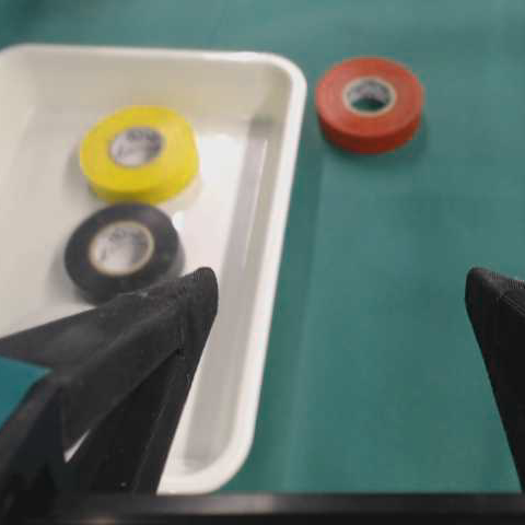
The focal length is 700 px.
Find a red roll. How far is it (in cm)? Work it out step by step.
Pixel: (370, 95)
Edges: (316, 105), (421, 105)
Size in pixels = 421 − 316 = 105 px
Real size ≈ 7.2 cm
Distance = focal length × real size ÷ size in pixels = 700 × 7.2 ÷ 105 = 48.0 cm
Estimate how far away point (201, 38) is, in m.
0.543
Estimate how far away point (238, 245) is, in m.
0.439
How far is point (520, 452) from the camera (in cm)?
13.3
